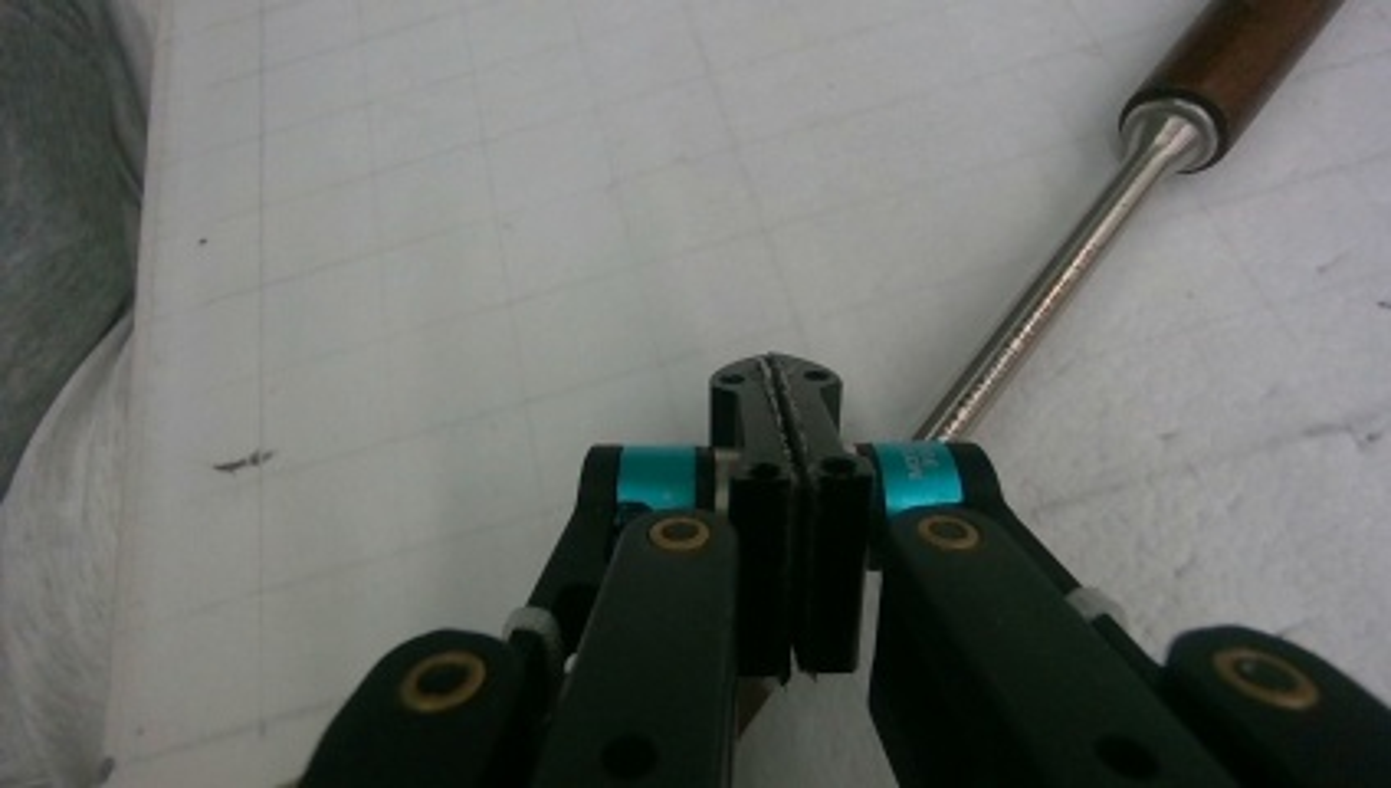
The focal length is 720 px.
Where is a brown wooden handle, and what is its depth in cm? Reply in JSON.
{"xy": [1228, 60], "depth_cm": 11.3}
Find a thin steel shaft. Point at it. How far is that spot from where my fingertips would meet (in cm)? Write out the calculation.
Where the fingertips would meet: at (751, 434), depth: about 11.2 cm
Thin steel shaft: at (1172, 136), depth: about 11.4 cm
Ahead = object depth - fingertip depth = 11.4 - 11.2 = 0.2 cm
Right of the fingertips: about 6.8 cm
Down from the fingertips: about -4.8 cm
Total distance = sqrt(ahead^2 + right^2 + down^2) = sqrt(0.2^2 + 6.8^2 + (-4.8)^2) = 8.3 cm
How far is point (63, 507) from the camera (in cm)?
20.3
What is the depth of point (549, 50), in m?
0.15
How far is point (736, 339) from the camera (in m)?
0.12
